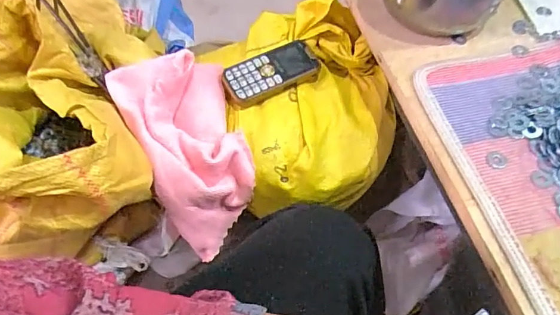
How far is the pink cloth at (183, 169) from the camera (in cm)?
50.0
